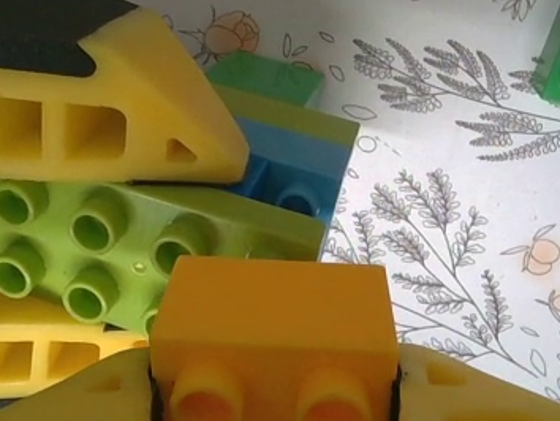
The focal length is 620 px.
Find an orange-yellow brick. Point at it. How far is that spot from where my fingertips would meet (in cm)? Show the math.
Where the fingertips would meet: pixel (271, 382), depth: about 9.3 cm
Orange-yellow brick: pixel (276, 353), depth: about 7.8 cm
Ahead = object depth - fingertip depth = 7.8 - 9.3 = -1.5 cm
Right of the fingertips: about 0.0 cm
Down from the fingertips: about -1.0 cm
Distance = sqrt(ahead^2 + right^2 + down^2) = sqrt((-1.5)^2 + 0.0^2 + (-1.0)^2) = 1.8 cm
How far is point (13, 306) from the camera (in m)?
0.123
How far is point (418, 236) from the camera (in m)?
0.214
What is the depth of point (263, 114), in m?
0.150
